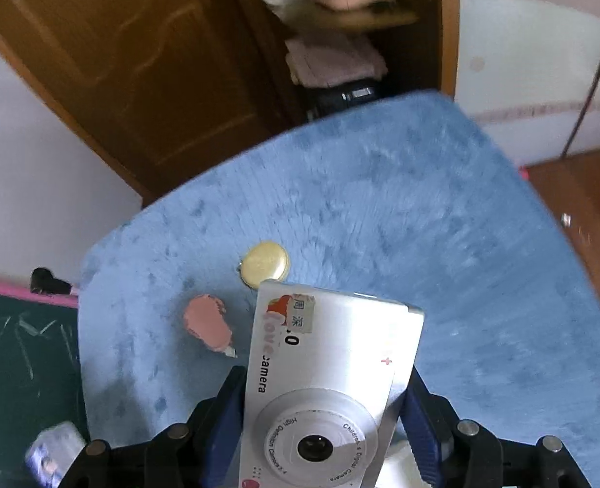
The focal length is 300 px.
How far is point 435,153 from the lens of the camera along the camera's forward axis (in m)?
0.333

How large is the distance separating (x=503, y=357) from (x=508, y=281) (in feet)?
0.248

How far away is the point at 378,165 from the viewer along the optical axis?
34.5 cm

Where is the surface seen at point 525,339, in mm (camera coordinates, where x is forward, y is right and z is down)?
(211, 209, 80)

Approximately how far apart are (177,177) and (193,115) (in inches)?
14.47

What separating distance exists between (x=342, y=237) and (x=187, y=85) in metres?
1.113

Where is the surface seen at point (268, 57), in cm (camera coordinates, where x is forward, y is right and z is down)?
(104.0, -13.8, -75.6)

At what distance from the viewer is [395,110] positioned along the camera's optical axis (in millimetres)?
385

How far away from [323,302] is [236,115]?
1339 mm

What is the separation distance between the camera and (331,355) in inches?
3.60

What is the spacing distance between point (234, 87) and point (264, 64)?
0.513ft

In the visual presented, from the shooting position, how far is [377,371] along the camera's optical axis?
0.089 meters

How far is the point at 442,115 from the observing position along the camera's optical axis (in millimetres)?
361

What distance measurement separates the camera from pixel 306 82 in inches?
33.06

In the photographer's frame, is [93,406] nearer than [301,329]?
No

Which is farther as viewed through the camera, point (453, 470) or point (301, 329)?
point (301, 329)

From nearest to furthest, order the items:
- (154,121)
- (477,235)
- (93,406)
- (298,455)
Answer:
1. (298,455)
2. (477,235)
3. (93,406)
4. (154,121)

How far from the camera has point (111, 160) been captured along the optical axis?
1194mm

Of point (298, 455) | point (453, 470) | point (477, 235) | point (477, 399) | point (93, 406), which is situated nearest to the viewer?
point (453, 470)

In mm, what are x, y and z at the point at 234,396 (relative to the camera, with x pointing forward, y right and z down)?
(88, -22, 49)

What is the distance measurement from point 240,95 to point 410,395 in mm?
1328

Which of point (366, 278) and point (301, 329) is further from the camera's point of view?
point (366, 278)

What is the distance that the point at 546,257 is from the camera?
23.7 centimetres
